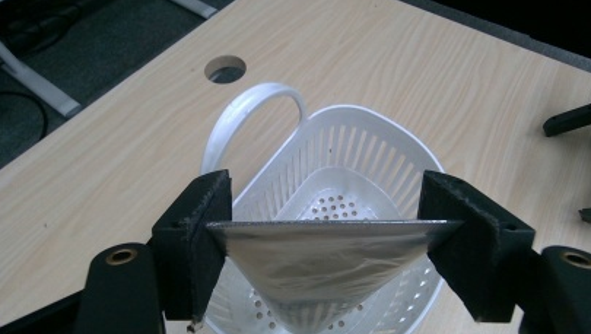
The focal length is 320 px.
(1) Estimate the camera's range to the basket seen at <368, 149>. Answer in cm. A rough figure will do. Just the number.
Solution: 24
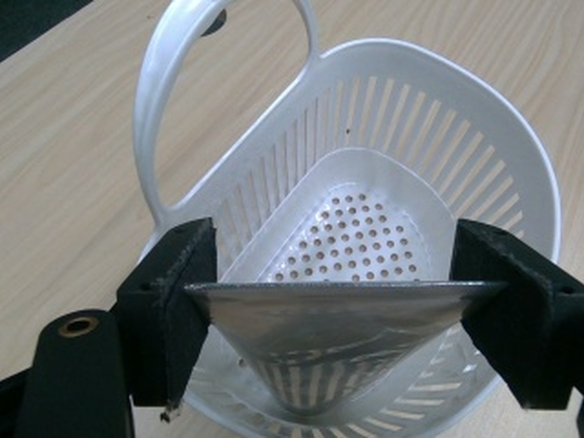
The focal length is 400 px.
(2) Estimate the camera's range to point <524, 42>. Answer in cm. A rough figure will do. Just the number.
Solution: 32
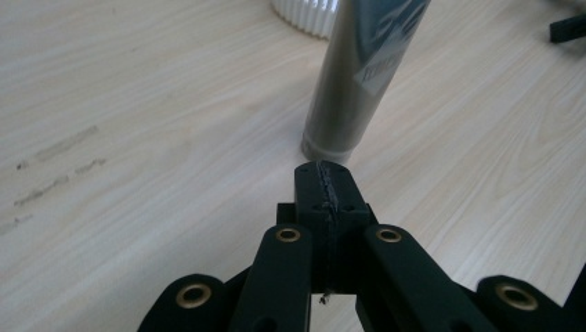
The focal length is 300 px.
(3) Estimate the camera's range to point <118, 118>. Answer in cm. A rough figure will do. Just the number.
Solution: 21
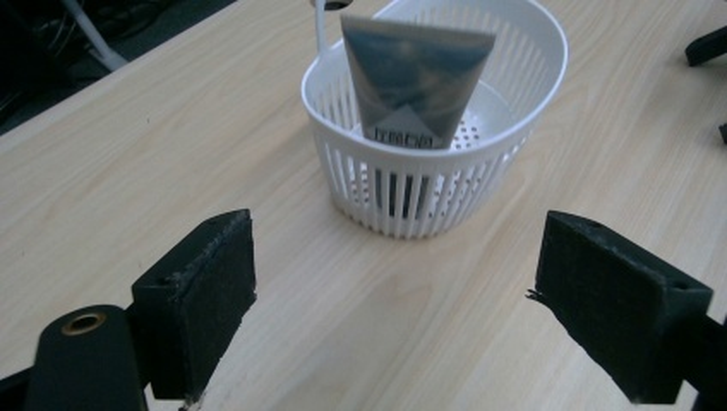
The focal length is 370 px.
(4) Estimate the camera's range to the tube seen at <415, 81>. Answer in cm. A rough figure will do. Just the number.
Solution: 16
